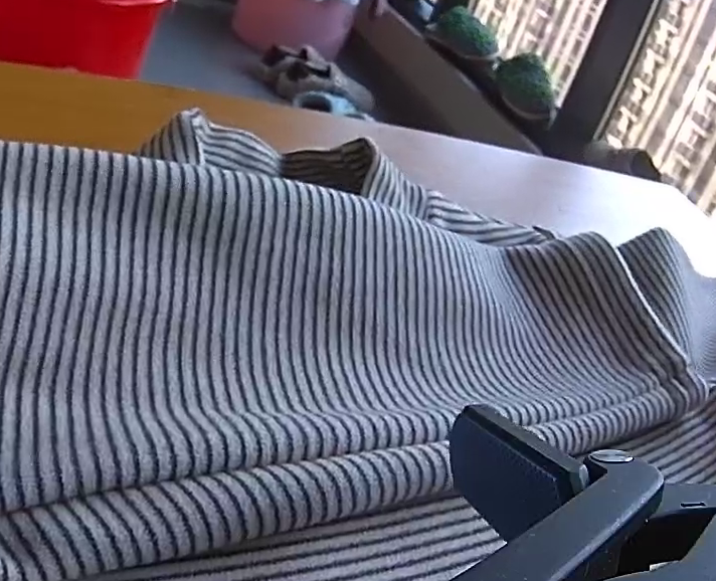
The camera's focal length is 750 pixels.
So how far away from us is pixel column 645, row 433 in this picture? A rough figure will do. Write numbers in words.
Twenty-three centimetres.

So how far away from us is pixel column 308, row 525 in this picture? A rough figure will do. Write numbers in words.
Sixteen centimetres.

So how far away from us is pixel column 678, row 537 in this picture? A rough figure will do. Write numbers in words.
Nine centimetres.

